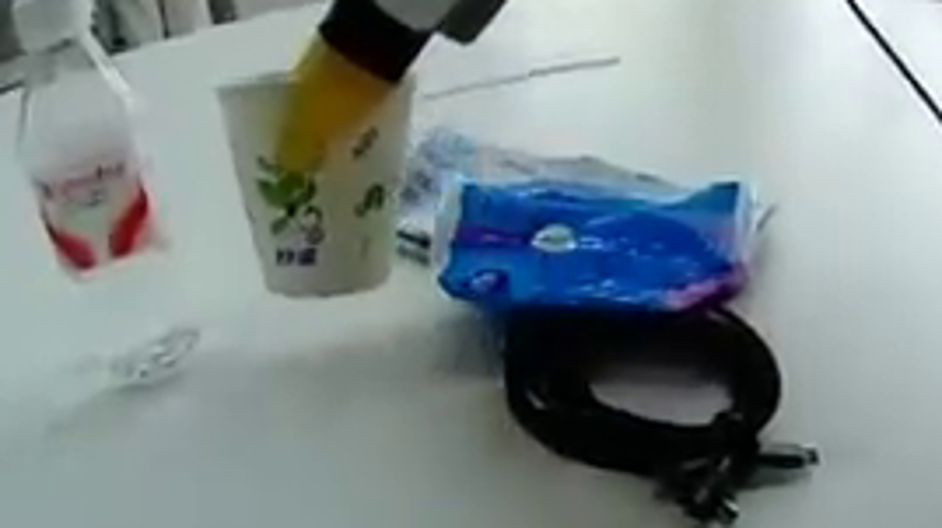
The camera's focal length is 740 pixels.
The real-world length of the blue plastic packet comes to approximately 13.1 cm.
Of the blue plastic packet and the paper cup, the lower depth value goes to the paper cup.
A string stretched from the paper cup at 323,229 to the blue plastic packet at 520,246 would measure 10.0 cm.
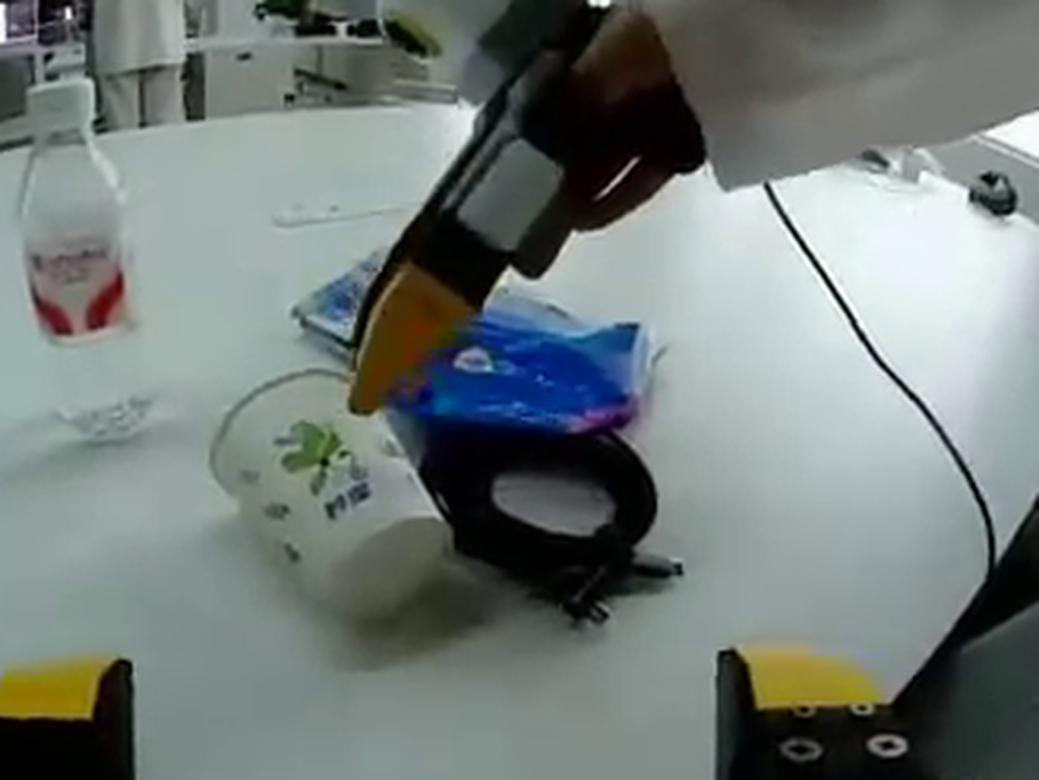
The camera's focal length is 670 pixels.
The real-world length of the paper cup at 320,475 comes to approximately 9.5 cm.
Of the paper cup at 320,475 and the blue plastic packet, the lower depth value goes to the paper cup.
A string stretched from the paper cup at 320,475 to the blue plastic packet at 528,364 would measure 15.2 cm.
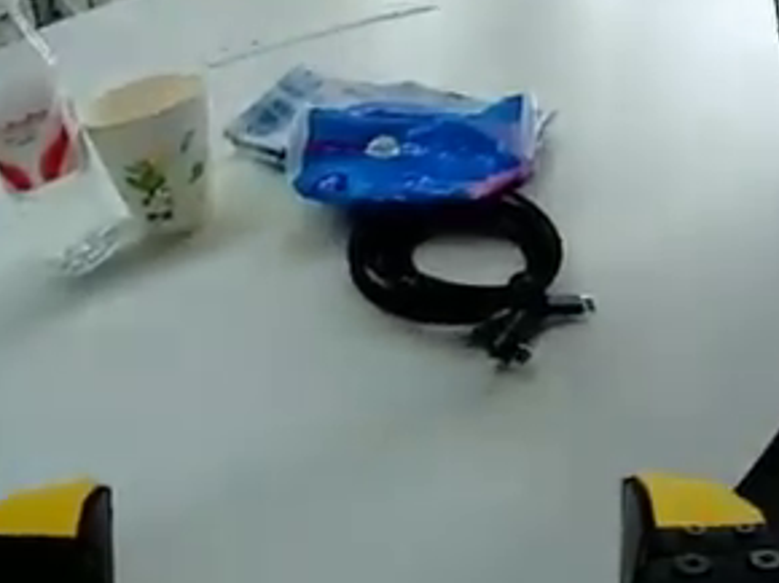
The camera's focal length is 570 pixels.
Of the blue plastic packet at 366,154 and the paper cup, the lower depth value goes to the paper cup.
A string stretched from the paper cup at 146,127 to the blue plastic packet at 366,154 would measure 12.3 cm.
